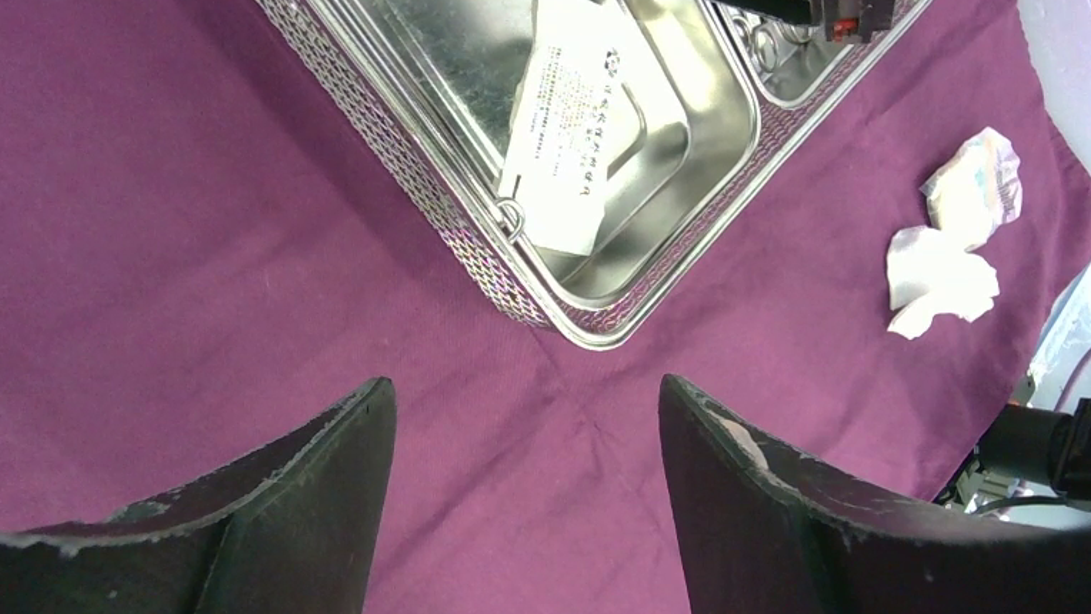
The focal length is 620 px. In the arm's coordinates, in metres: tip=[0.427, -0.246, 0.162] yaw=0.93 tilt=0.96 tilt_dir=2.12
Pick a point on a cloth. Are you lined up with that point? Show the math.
Cloth: pixel (187, 267)
Spot straight below the gripper: (374, 348)
Gap right in the picture ≈ -0.074 m
Gap up in the picture ≈ 0.035 m
Picture right, in the arm's axes = (cos(yaw), sin(yaw)) = (cos(0.93), sin(0.93)) = (0.598, 0.802)
Picture up, in the arm's axes = (-sin(yaw), cos(yaw)) = (-0.802, 0.598)
Move = gap right × picture right + gap up × picture up = -0.074 × (0.598, 0.802) + 0.035 × (-0.802, 0.598) = (-0.072, -0.038) m
New position = tip + move = (0.427, -0.246) + (-0.072, -0.038) = (0.355, -0.284) m
Distance to move = √((-0.072)² + (-0.038)²) = 0.081 m
Lined up (within 0.02 m)? 0.081 ≥ 0.02, so no
